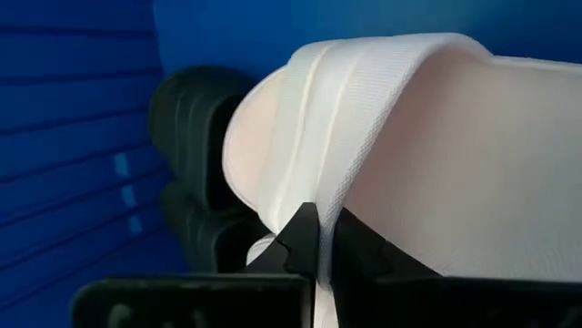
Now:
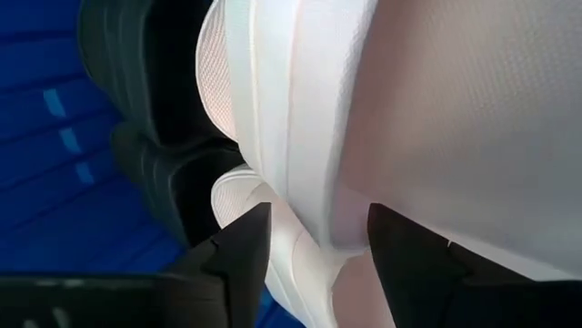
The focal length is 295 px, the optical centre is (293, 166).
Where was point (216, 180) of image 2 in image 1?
[251, 246]
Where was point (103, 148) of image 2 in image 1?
[153, 204]
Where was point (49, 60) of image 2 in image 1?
[124, 131]
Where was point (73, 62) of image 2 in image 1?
[140, 132]
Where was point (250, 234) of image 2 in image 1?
on the gripper
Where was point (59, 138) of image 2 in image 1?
[120, 194]
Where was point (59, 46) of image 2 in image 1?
[133, 119]
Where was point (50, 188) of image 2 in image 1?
[106, 237]
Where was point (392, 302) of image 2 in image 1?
on the gripper
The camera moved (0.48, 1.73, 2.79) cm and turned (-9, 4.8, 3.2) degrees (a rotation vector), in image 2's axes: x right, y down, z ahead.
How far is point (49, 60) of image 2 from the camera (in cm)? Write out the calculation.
Match in image 1: (124, 131)
Lens distortion: small
With the camera's turn undone = (124, 131) rotated by (9, -4.8, -3.2) degrees = (80, 91)
Parallax in x = 80 - 49 = 31 px
Pixels from centre = 80 - 293 = -213 px
Depth = (focal length * move right - pixels from centre * move ahead) / parallax = (295 * 0.48 - (-213) * 2.79) / 31 = (141.6 - (-594.27)) / 31 = 735.87 / 31 = 23.7 cm
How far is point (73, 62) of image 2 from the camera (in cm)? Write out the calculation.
Match in image 1: (140, 132)
Lens distortion: small
With the camera's turn undone = (140, 132) rotated by (9, -4.8, -3.2) degrees = (99, 91)
Parallax in y = 91 - 62 = 29 px
Pixels from centre = 91 - 166 = -75 px
Depth = (focal length * move down - pixels from centre * move ahead) / parallax = (295 * 1.73 - (-75) * 2.79) / 29 = (510.35 - (-209.25)) / 29 = 719.6 / 29 = 24.8 cm
